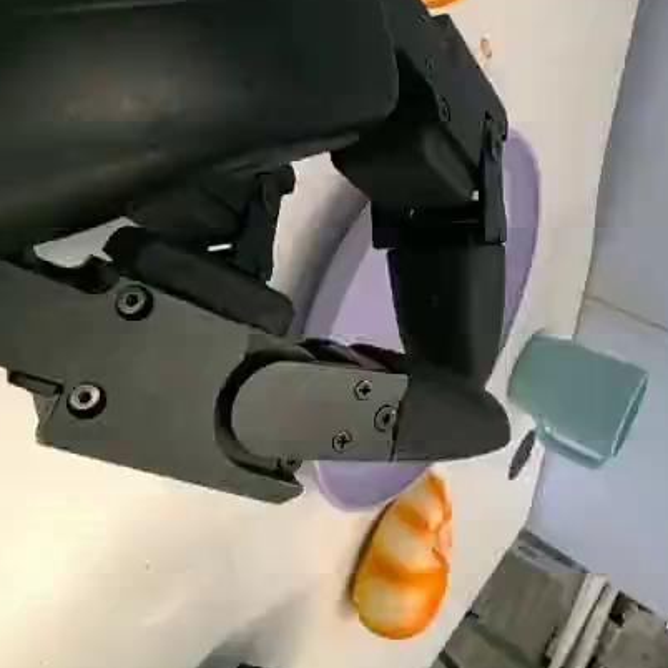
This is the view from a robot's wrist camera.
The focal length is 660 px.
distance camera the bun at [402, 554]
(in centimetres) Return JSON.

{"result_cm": 40.5}

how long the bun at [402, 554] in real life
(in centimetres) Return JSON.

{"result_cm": 10.7}

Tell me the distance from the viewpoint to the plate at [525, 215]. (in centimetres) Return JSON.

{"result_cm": 36.0}

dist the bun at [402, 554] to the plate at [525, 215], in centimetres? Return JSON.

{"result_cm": 22.1}

